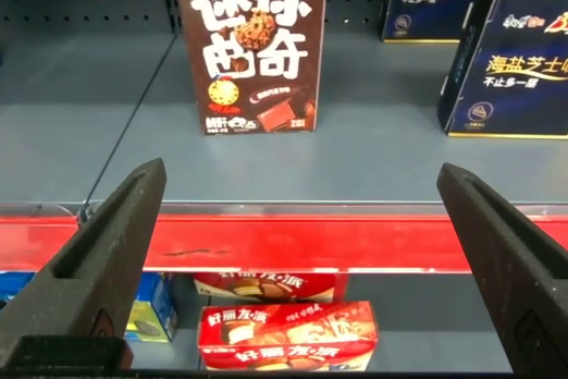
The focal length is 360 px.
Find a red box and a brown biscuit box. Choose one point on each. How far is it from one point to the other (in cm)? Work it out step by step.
Red box: pixel (310, 335), depth ≈ 48.0 cm
Brown biscuit box: pixel (252, 25), depth ≈ 23.1 cm
Gap in the image plane ≈ 31.4 cm
Depth gap = 48.0 - 23.1 = 24.9 cm
Distance = sqrt(gap in the image plane^2 + depth gap^2) = sqrt(31.4^2 + 24.9^2) = 40.1 cm
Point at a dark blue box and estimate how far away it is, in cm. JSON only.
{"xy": [538, 80], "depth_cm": 24.8}
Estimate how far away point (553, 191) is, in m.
0.24
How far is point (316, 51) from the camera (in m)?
0.24
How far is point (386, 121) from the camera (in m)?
0.30
